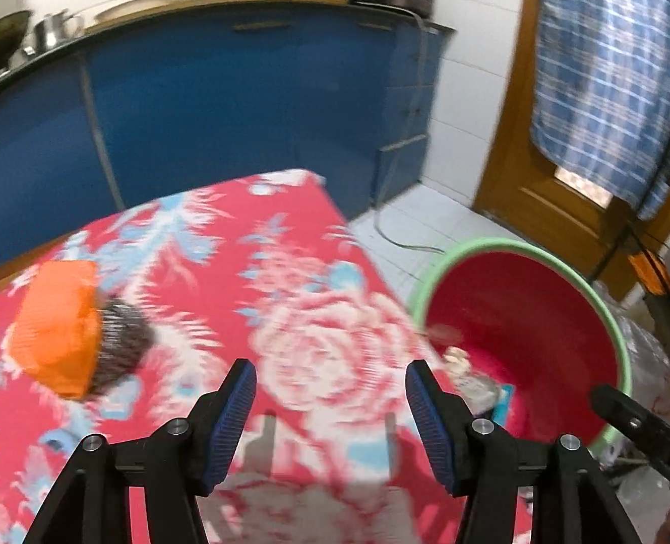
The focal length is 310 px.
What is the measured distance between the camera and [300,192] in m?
0.33

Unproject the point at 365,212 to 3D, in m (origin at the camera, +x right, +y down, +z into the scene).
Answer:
(0.121, -0.238, 1.234)

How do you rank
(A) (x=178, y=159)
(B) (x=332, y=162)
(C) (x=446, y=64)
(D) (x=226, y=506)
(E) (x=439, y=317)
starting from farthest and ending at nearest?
1. (C) (x=446, y=64)
2. (B) (x=332, y=162)
3. (A) (x=178, y=159)
4. (E) (x=439, y=317)
5. (D) (x=226, y=506)

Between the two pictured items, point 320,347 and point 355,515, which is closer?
point 355,515

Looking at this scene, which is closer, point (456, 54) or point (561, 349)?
point (561, 349)

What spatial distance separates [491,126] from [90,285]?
1365mm

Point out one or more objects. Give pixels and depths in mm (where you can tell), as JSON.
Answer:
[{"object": "blue-and-white plaid cloth", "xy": [618, 66]}, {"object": "brown door", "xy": [517, 141], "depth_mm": 1017}, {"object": "orange wrapper", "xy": [58, 323]}]

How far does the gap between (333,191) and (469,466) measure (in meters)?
0.99

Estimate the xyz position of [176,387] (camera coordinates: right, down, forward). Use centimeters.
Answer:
(-10.2, 7.3, 17.3)

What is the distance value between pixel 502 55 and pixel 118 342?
1369mm

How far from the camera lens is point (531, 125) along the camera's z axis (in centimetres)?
94.0

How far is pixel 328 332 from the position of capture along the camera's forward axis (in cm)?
20.9

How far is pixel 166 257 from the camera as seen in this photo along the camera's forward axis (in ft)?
0.83

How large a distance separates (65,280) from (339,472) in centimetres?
22.2

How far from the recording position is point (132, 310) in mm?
177

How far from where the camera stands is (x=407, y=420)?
0.545 feet

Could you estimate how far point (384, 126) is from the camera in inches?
39.49

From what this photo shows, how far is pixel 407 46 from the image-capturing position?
0.83 metres
